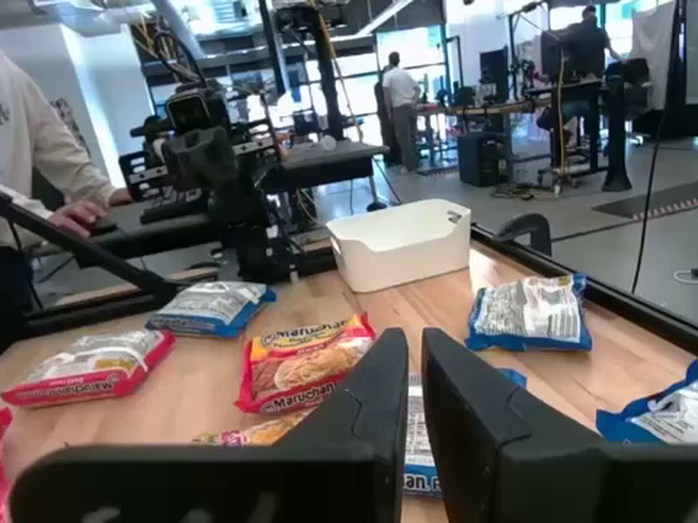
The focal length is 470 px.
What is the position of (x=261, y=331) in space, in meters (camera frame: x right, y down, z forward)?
(-0.108, 0.088, 0.590)

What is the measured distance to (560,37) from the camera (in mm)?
4047

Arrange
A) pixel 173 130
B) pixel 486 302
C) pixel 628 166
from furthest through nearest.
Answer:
1. pixel 628 166
2. pixel 173 130
3. pixel 486 302

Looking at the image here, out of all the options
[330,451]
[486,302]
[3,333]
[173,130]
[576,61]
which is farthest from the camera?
[576,61]

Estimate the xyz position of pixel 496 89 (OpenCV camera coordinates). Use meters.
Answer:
(1.574, -1.829, 4.903)

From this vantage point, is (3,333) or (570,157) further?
(570,157)

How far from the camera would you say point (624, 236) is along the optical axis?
3.112 metres

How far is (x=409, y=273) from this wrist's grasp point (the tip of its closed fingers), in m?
0.543

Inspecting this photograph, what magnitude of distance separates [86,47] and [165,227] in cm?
471.2

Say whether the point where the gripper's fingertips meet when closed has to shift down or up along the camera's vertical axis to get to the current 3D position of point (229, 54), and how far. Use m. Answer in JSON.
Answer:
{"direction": "up", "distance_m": 1.984}

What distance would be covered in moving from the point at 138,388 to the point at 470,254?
489 millimetres

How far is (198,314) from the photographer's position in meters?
0.588

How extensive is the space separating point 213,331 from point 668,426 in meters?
0.480

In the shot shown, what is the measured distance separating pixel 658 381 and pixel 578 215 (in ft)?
12.180

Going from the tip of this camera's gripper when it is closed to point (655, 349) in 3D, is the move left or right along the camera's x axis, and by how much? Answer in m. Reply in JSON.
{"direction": "right", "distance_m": 0.262}

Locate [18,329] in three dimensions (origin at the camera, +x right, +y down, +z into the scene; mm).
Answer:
(-481, 99, 703)

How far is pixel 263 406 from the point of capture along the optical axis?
406 mm

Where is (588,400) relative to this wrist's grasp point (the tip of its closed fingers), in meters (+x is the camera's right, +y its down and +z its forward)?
(0.175, 0.092, 0.254)

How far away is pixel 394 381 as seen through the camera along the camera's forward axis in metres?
0.076

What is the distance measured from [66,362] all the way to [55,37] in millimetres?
5174

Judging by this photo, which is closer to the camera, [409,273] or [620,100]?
[409,273]

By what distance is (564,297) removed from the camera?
18.19 inches

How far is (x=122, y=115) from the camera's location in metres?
4.880

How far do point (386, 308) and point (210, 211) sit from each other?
309mm

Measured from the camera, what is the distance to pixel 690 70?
440.6 centimetres

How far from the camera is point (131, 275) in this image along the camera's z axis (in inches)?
28.04

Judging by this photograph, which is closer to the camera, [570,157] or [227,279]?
[227,279]
